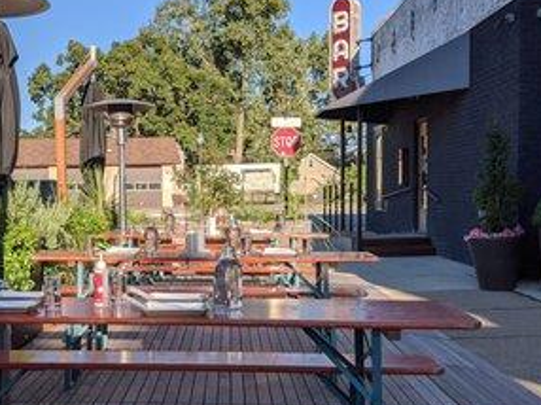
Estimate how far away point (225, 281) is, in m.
3.736
